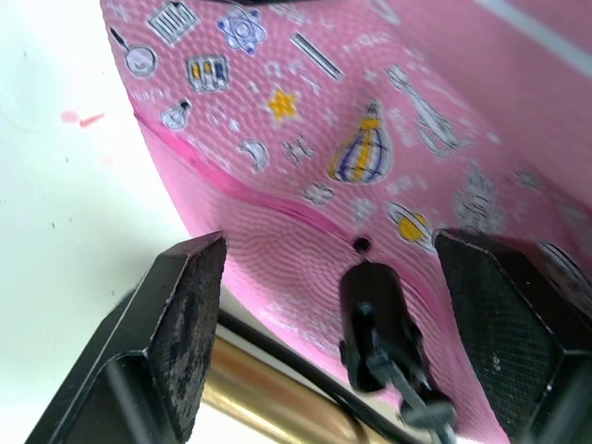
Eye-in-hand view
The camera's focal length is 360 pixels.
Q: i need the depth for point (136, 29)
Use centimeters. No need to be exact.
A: 9cm
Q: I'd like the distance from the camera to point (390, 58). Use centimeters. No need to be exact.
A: 10cm
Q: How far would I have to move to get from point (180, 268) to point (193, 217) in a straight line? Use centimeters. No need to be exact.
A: 3cm
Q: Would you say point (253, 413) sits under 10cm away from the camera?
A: no
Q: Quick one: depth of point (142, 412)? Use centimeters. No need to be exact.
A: 6cm
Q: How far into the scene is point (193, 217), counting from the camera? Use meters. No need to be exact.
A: 0.10m
